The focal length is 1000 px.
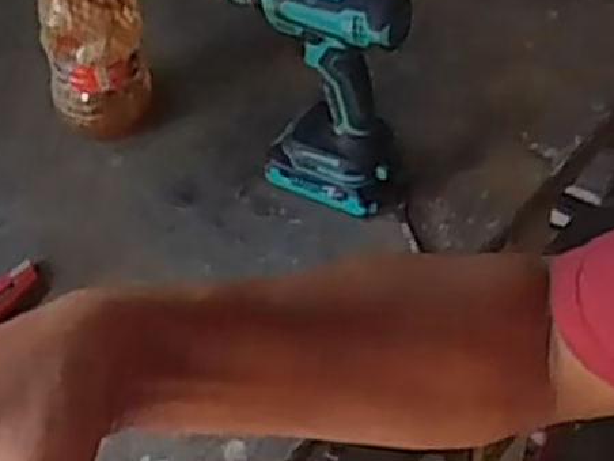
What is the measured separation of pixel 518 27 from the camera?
106.3cm

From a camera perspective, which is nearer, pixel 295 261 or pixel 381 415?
pixel 381 415

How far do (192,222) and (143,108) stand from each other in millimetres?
158

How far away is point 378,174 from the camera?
87.4cm

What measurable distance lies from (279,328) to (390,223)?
49.7 cm

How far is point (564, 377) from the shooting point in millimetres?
468

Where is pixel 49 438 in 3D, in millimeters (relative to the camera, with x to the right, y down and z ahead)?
(-73, 59, 292)

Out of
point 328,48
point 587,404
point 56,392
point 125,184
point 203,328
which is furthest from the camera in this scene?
point 125,184

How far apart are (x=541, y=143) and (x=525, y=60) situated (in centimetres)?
13.8

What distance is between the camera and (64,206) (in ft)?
2.969

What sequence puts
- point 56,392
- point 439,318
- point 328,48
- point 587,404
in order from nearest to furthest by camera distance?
point 56,392
point 439,318
point 587,404
point 328,48

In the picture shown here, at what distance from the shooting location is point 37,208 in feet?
2.987

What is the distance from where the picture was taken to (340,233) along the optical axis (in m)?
0.889

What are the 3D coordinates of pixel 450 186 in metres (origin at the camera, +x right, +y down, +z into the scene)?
(0.127, -0.039, 0.883)

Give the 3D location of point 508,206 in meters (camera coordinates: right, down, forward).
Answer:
(0.179, -0.022, 0.888)

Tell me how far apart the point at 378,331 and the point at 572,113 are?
630 mm

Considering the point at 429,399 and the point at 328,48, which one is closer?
the point at 429,399

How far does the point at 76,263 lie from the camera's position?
0.887 m

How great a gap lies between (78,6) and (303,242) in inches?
11.44

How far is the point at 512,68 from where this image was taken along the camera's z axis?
1028mm

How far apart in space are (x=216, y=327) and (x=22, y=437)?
9.5 cm

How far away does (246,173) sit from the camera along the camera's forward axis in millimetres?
963
